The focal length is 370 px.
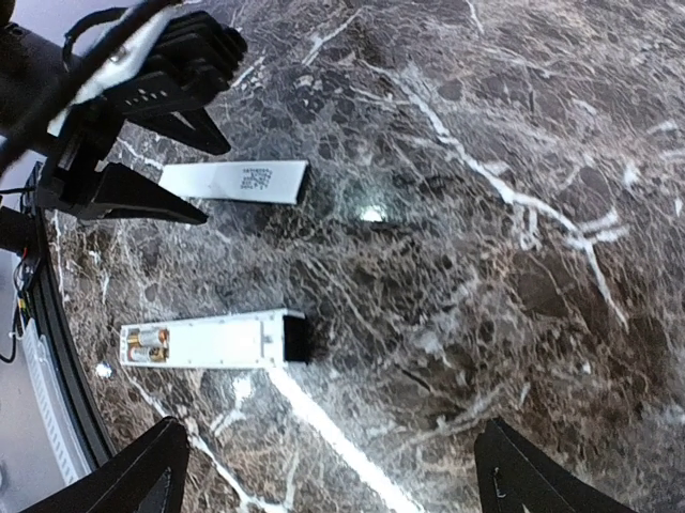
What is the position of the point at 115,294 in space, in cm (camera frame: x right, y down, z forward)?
(-19.5, 3.3, 28.9)

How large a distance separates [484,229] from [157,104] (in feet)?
0.505

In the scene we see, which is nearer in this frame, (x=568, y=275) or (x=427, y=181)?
(x=568, y=275)

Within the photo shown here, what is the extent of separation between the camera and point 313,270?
206 millimetres

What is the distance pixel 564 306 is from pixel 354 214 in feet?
0.395

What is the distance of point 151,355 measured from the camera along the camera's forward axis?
0.216 m

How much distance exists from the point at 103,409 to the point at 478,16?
433mm

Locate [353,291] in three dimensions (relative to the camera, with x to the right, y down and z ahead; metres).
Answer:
(0.011, 0.018, 0.193)

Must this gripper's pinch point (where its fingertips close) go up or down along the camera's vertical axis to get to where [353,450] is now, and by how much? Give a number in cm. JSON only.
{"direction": "down", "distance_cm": 4.6}

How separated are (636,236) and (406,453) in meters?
0.154

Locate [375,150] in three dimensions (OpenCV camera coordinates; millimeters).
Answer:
(25, -63, 209)

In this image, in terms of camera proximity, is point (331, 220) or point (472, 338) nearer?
point (472, 338)

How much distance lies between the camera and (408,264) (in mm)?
183

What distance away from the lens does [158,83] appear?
0.336 feet

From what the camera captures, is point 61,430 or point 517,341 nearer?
point 517,341

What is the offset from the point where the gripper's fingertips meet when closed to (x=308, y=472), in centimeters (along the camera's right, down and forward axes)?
(-1.3, 6.5, 8.2)

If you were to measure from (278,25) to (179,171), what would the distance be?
0.537 ft

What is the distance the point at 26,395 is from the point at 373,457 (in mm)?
466

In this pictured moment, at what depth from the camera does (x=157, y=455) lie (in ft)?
0.247

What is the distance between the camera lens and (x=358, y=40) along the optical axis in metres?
0.242

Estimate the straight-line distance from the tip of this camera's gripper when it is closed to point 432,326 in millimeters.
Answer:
92

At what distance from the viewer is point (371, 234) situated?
0.644 ft

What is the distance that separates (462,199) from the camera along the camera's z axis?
179mm

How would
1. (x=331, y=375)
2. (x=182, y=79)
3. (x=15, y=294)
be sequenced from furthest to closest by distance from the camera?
(x=15, y=294) → (x=331, y=375) → (x=182, y=79)

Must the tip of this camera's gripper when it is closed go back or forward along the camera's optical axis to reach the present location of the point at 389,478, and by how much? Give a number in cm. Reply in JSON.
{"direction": "forward", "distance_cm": 6.4}

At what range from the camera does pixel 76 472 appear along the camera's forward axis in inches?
10.27

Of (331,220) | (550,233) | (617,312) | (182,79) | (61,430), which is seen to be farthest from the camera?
(61,430)
